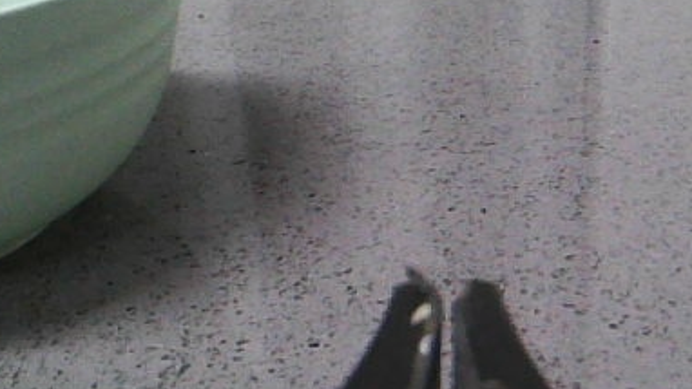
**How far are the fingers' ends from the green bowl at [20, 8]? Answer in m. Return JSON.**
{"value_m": 0.157}

